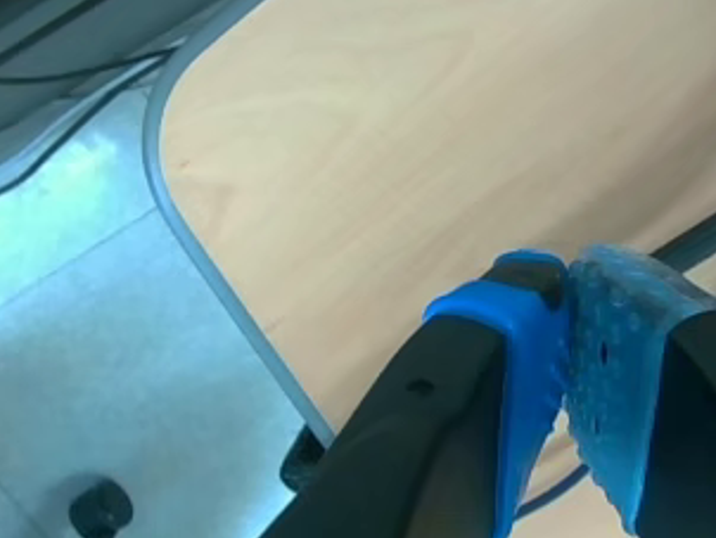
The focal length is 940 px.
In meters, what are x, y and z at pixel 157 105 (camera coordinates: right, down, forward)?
(-0.077, -0.064, 0.376)

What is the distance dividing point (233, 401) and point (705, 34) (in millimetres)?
943

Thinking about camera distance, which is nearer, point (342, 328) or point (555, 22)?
point (555, 22)

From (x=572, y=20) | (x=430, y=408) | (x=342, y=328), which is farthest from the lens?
(x=342, y=328)

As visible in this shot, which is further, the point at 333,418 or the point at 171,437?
the point at 171,437

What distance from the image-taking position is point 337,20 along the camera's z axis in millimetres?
361

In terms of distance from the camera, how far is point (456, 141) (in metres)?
0.37

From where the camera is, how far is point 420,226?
14.99 inches

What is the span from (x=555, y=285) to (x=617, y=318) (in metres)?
0.01

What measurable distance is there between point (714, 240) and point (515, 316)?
0.27 metres

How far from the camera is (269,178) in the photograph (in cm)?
37.9

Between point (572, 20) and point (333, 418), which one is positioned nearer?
point (572, 20)

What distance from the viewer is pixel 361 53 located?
364mm

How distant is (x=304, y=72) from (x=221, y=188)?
0.06m

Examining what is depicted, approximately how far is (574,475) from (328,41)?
0.21 metres

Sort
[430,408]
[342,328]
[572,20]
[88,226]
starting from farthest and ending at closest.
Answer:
[88,226] > [342,328] > [572,20] > [430,408]

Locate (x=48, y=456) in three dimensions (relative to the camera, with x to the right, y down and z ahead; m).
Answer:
(-0.389, 0.238, 1.244)

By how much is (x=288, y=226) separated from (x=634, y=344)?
284 mm

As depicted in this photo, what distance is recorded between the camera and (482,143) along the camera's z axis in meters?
0.37

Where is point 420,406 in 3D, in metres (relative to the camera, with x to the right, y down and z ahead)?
(0.006, 0.013, 0.090)

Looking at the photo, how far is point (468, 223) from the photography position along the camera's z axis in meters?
0.38

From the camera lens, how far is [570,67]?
361 mm

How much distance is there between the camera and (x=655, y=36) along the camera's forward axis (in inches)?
14.01
